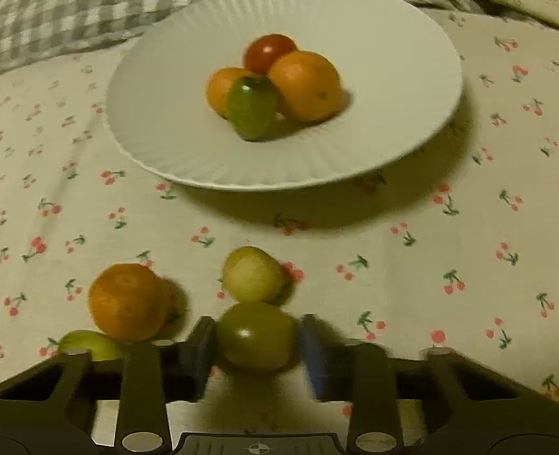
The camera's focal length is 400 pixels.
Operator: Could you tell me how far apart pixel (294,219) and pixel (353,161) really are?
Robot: 0.045 metres
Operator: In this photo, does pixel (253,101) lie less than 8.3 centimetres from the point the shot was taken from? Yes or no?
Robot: No
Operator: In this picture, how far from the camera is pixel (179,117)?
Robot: The camera is 0.229 metres from pixel (179,117).
